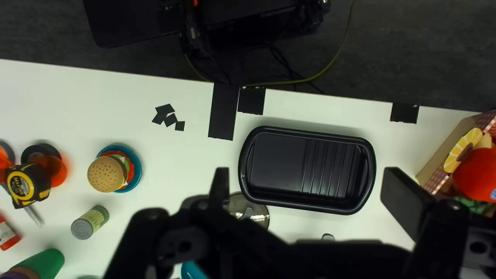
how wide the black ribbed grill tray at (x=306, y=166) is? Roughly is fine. 6 inches
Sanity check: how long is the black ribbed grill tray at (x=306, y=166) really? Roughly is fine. 10 inches
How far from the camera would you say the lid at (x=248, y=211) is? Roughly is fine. 23 inches
